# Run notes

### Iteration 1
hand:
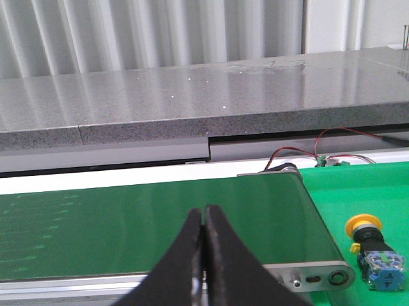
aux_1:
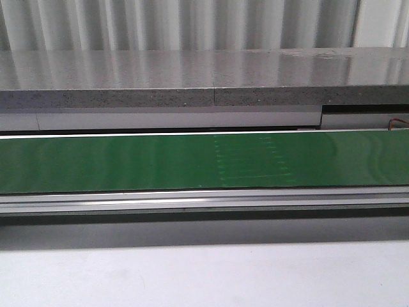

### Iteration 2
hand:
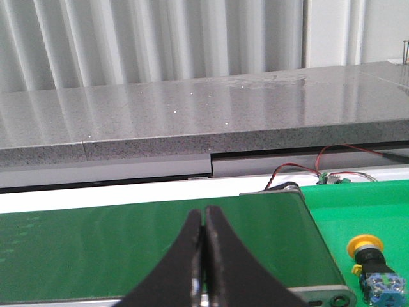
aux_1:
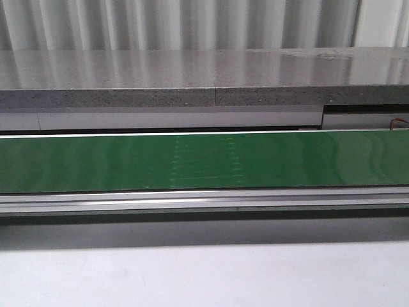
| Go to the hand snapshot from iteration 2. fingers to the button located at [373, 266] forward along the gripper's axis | 166 mm. |
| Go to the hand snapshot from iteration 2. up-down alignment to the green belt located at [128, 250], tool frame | Down: 143 mm. |
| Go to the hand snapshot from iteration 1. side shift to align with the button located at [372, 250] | Right: 166 mm. |
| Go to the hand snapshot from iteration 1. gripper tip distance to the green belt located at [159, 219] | 223 mm. |
